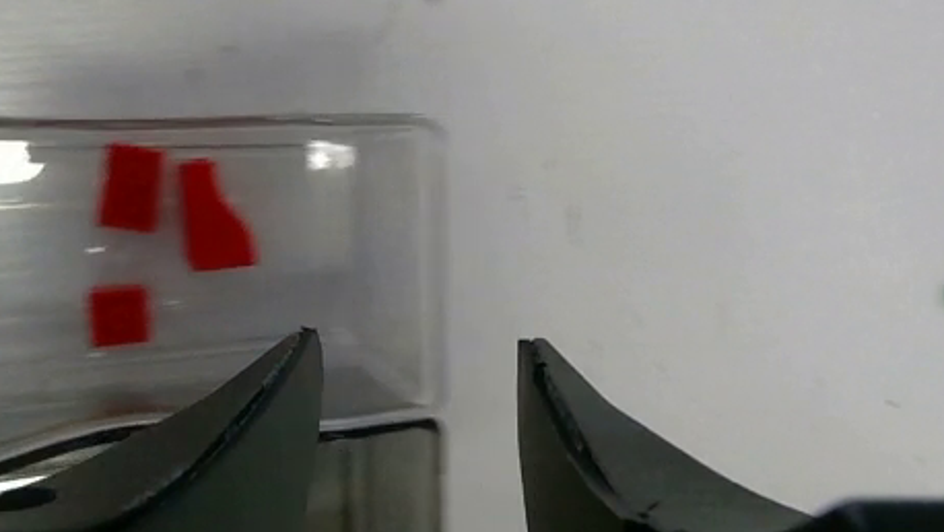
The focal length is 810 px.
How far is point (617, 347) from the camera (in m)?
0.320
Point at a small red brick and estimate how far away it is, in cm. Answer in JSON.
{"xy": [118, 308], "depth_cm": 23.8}
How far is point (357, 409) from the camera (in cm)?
28.1
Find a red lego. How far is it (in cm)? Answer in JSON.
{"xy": [219, 240], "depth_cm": 23.6}
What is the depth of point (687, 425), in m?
0.342
